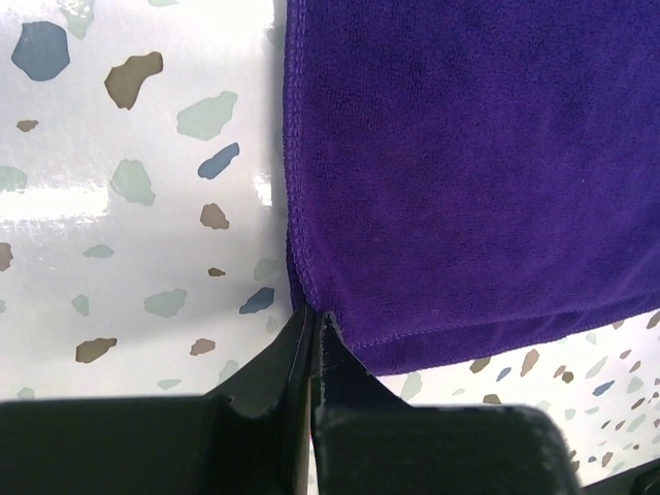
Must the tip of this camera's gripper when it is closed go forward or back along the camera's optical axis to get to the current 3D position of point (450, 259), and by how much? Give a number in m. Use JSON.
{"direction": "forward", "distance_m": 0.028}

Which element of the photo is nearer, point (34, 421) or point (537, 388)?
point (34, 421)

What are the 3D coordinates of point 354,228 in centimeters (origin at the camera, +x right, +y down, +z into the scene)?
(0.7, -0.9, 15.6)

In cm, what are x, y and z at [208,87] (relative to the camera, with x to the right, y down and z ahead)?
(-4.0, -5.1, 12.4)

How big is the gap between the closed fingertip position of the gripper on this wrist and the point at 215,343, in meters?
0.046

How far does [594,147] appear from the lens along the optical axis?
18.0 cm

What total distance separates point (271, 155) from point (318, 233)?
3.3cm

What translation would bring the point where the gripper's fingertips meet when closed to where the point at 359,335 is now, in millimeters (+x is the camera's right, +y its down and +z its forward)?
(18, 13, 28)

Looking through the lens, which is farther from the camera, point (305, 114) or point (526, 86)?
point (526, 86)

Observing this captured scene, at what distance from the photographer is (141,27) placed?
0.112m

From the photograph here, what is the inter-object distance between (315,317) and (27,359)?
4.07 inches

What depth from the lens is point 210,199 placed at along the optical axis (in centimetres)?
13.9

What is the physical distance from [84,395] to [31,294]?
4.7 cm

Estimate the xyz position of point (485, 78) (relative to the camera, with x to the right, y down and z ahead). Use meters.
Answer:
(0.056, -0.064, 0.149)

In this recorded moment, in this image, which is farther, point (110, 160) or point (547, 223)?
point (547, 223)

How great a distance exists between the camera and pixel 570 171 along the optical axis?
181mm

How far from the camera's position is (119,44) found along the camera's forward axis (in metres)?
0.112

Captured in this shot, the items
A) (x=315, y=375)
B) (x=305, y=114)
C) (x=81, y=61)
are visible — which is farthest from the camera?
(x=305, y=114)

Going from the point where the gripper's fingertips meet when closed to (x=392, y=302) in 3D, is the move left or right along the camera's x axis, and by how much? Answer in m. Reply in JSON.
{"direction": "right", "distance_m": 0.032}

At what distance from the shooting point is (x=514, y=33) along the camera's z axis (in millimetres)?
146

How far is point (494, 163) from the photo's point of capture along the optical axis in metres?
0.165

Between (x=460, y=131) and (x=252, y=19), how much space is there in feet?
0.277

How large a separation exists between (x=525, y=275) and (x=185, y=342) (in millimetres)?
159

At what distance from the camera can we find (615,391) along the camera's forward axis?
29.7 cm

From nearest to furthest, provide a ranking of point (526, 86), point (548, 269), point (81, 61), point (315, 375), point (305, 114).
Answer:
point (315, 375), point (81, 61), point (305, 114), point (526, 86), point (548, 269)

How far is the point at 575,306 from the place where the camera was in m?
0.221

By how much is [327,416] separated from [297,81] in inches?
4.61
